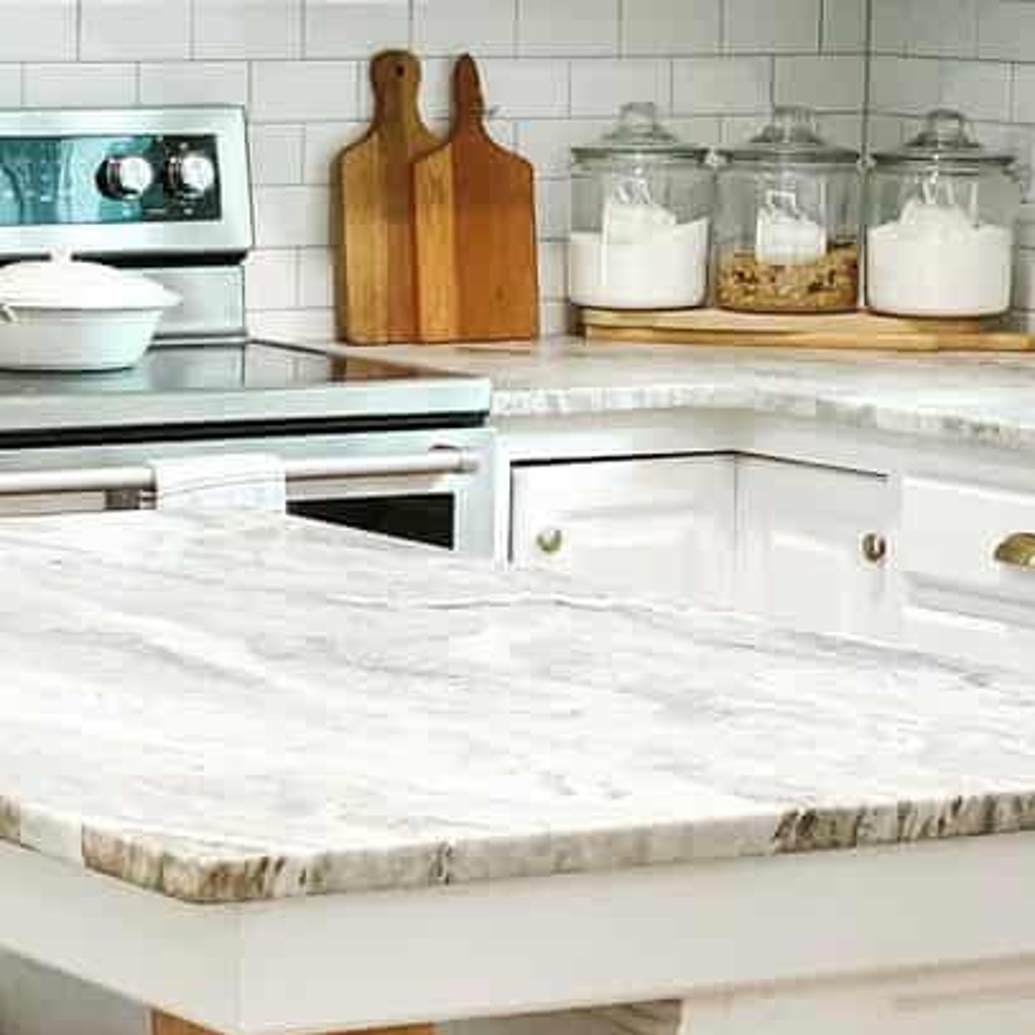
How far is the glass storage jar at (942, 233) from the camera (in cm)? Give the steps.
Edge pixels: (942, 110), (942, 325)
Real size ≈ 30.3 cm
Size in pixels = 325 - 110 = 215 px
Focal length ≈ 4570 px
Depth = focal length · real size / size in pixels = 4570 · 30.3 / 215 = 644.1 cm
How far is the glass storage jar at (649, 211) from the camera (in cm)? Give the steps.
Edge pixels: (640, 106), (640, 314)
Real size ≈ 29.8 cm
Size in pixels = 314 - 106 = 208 px
Depth = focal length · real size / size in pixels = 4570 · 29.8 / 208 = 654.7 cm
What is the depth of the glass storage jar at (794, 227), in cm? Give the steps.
Edge pixels: (785, 111), (785, 317)
Real size ≈ 29.5 cm
Size in pixels = 317 - 111 = 206 px
Depth = focal length · real size / size in pixels = 4570 · 29.5 / 206 = 654.4 cm
